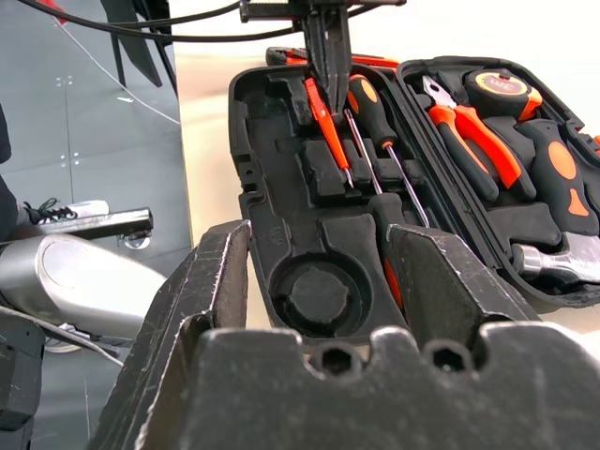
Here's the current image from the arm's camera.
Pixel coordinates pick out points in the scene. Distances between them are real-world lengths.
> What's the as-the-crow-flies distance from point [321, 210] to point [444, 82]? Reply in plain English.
Straight line: 18.4 cm.
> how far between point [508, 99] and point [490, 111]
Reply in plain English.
That's roughly 1.6 cm.
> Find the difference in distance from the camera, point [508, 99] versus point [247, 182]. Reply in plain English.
The gap is 7.2 cm.
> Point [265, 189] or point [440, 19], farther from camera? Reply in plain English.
The more distant is point [440, 19].
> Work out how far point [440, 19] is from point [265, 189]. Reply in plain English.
Roughly 38.4 cm.
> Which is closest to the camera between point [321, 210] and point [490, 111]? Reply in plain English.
Point [321, 210], it seems.
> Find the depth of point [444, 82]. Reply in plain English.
It's 33.8 cm away.
